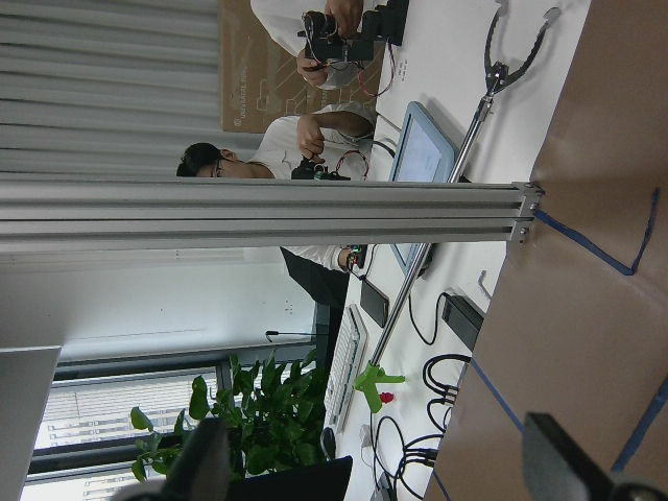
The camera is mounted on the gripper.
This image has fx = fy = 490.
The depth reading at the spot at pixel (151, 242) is 43.7 centimeters.
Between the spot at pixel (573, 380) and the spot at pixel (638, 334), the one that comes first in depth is the spot at pixel (638, 334).
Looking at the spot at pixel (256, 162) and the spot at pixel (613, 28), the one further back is the spot at pixel (256, 162).
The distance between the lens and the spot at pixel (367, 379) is 102.1 centimeters.
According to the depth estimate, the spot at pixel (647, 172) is 41.8 centimeters from the camera.
